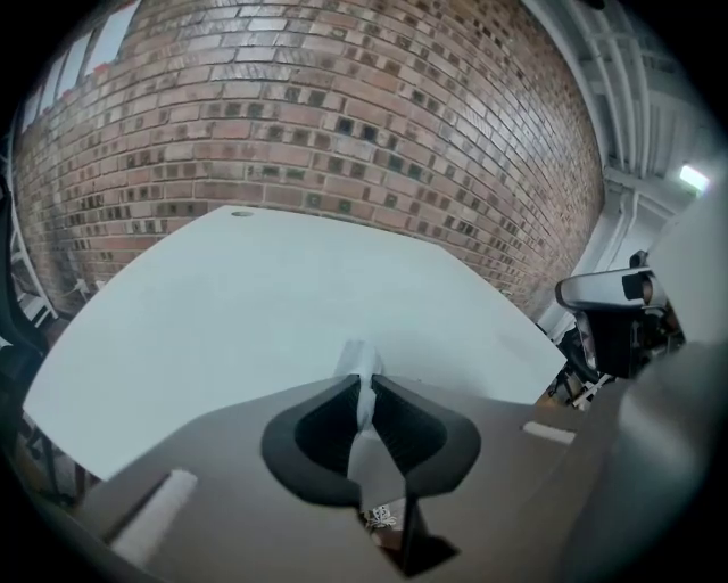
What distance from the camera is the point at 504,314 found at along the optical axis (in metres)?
0.32

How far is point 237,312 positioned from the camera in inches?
5.95

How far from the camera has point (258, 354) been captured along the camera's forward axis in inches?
4.98

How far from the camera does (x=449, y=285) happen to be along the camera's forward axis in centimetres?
35.5

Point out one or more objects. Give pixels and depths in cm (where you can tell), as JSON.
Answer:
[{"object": "table", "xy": [229, 309], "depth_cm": 15.0}, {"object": "brick wall", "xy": [341, 113]}, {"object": "white tissue", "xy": [364, 371], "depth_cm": 10.5}]

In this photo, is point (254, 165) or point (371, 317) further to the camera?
point (254, 165)

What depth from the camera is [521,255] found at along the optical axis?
3.045 ft

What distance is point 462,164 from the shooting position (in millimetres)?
511

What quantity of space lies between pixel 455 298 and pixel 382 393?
277mm

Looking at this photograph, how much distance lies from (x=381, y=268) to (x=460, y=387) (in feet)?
0.78

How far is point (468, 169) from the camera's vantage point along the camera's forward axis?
0.53 m

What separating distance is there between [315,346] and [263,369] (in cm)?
5.0

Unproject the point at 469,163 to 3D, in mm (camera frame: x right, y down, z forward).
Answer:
(407, -494, 512)

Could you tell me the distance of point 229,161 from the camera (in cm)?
34.0

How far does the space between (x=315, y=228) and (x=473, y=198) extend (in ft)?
2.18

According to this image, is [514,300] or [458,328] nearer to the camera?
[458,328]

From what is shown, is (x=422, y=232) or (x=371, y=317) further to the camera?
(x=422, y=232)

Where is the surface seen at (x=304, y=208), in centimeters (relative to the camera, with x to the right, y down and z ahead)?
(-18.7, -25.6, 49.1)
